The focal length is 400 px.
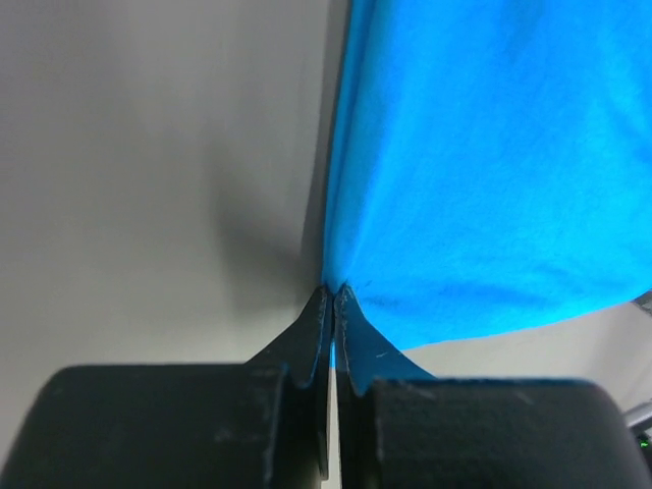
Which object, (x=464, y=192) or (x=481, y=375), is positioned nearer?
(x=464, y=192)

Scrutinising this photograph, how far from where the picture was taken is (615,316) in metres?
0.285

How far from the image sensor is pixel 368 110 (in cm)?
11.9

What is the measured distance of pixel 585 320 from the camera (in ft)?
0.869

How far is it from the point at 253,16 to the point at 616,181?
16.7 centimetres

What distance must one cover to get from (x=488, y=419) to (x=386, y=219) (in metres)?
0.112

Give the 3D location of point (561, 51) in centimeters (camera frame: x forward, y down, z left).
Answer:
(12.9, -6.3, -7.6)

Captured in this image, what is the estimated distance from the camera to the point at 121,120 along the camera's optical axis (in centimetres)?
9.6

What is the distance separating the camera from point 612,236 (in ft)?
0.635

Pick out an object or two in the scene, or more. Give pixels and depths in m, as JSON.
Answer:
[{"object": "blue t-shirt", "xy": [489, 153], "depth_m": 0.141}]

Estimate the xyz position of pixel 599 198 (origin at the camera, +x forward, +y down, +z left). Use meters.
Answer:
(0.175, -0.021, -0.119)

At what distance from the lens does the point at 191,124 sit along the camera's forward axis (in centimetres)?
10.3

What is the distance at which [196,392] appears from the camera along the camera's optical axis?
32 millimetres

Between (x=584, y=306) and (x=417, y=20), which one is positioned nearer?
(x=417, y=20)

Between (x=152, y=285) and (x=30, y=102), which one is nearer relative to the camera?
(x=30, y=102)

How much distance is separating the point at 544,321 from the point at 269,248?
0.168m

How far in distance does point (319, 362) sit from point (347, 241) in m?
0.065

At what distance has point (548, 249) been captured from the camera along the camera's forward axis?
18.0 cm
